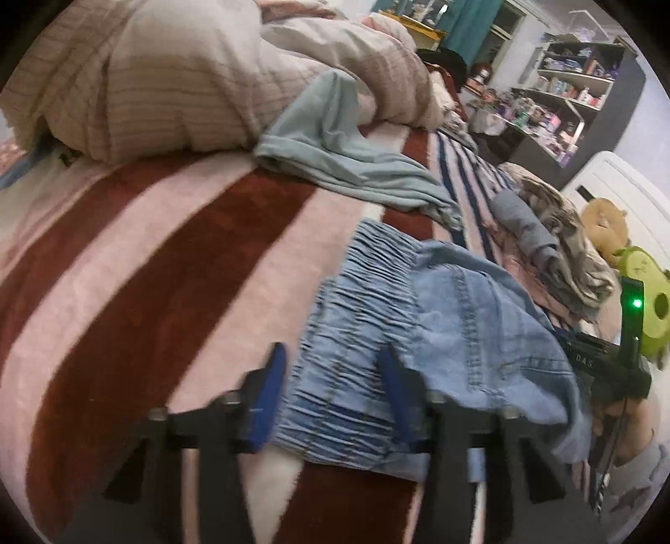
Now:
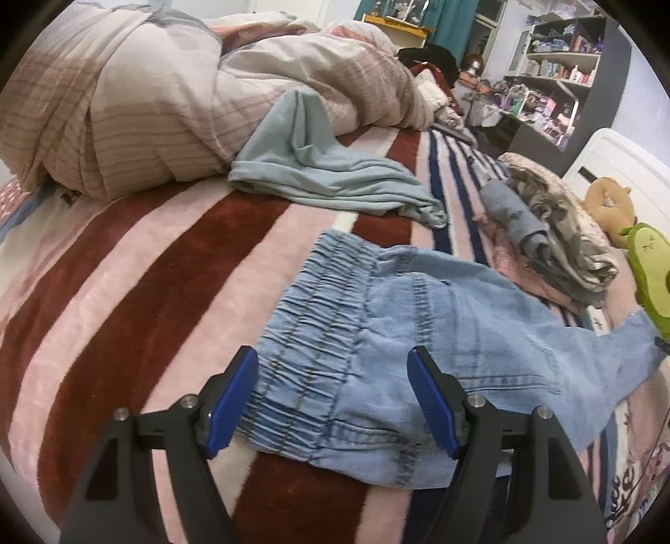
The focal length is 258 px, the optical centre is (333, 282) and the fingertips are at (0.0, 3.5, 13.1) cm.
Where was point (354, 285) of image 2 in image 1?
[399, 278]
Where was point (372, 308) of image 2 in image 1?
[421, 302]
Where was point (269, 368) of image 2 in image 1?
[332, 370]
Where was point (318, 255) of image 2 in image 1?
[360, 244]
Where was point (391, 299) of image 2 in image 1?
[435, 292]
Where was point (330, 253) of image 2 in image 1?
[372, 243]
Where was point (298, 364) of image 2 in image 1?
[362, 366]
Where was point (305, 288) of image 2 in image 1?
[356, 278]
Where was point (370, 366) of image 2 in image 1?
[426, 365]
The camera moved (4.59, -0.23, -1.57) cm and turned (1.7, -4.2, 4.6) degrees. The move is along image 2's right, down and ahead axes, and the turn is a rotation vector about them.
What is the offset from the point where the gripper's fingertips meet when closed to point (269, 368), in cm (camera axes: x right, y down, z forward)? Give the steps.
Same point in image 1: (332, 370)
Lens distortion: small
With the camera's turn undone = (332, 370) rotated by (-1.7, 4.2, -4.6) degrees = (358, 378)
Shift in x = 358 - 269 = 89 px
Pixels from centre = 358 - 333 = 25 px
Depth = (focal length * move right - pixels from centre * move ahead) / shift = (258 * 4.59 - 25 * (-1.57)) / 89 = (1184.22 - (-39.25)) / 89 = 1223.47 / 89 = 13.7 cm
Right of the camera ≈ -3.6 cm
Down from the camera ≈ 4.9 cm
From the fingertips = (right, down, depth) - fingertips = (-3.6, 4.9, 13.7) - (0.0, 3.5, 13.1) = (-3.6, 1.4, 0.6) cm
Between the fingers? maybe
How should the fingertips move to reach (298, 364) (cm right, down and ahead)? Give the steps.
Same point in image 1: (362, 366)
Lens distortion: small
With the camera's turn undone = (362, 366) rotated by (-1.7, 4.2, -4.6) degrees = (389, 372)
Shift in x = 389 - 298 = 91 px
Pixels from centre = 389 - 333 = 56 px
Depth = (focal length * move right - pixels from centre * move ahead) / shift = (258 * 4.59 - 56 * (-1.57)) / 91 = (1184.22 - (-87.92)) / 91 = 1272.14 / 91 = 14.0 cm
Right of the camera ≈ -2.0 cm
Down from the camera ≈ 4.7 cm
From the fingertips = (right, down, depth) - fingertips = (-2.0, 4.7, 14.0) - (0.0, 3.5, 13.1) = (-2.0, 1.2, 0.9) cm
Between the fingers? maybe
